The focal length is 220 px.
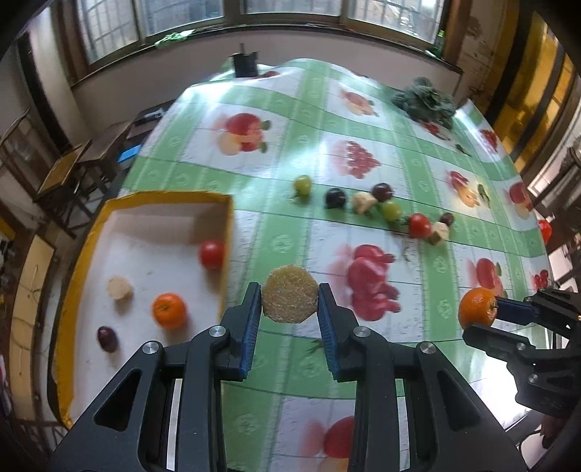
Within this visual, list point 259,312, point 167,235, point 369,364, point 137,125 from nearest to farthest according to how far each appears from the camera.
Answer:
point 369,364 < point 259,312 < point 167,235 < point 137,125

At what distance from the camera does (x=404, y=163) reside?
0.333 metres

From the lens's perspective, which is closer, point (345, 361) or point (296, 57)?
point (345, 361)

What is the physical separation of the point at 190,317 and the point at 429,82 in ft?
2.413

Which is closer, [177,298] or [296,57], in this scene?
[177,298]

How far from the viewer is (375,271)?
235mm

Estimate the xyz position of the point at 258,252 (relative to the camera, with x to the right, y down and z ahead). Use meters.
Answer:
(-0.033, 0.017, 0.244)

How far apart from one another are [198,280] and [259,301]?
138 millimetres

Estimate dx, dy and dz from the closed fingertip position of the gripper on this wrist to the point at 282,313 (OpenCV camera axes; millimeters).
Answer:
(-3, 5, -19)

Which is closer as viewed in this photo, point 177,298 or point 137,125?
point 177,298

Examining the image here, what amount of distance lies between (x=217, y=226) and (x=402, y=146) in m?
0.357

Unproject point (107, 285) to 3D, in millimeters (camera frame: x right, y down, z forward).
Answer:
(-202, 54, 186)

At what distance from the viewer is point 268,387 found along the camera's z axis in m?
0.172

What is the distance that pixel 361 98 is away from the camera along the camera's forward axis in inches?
16.97

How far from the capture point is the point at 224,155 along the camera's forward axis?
30.5cm

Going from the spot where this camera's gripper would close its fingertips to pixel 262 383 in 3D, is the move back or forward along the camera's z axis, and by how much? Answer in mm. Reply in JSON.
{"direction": "forward", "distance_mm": 43}

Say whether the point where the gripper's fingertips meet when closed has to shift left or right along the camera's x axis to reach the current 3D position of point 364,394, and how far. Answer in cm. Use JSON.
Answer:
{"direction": "right", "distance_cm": 2.3}

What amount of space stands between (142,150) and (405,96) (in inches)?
22.98

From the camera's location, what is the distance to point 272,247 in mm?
248

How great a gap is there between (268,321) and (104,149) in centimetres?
128.6

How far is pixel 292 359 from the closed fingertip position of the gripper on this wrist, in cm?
9.7

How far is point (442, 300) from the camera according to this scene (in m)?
0.215

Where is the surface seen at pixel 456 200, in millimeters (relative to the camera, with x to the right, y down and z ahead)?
(288, -63, 299)

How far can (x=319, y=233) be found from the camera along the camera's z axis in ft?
0.846

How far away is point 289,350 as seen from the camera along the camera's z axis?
0.191 meters

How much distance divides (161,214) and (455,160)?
551 millimetres

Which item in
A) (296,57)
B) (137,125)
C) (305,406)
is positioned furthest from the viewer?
(296,57)
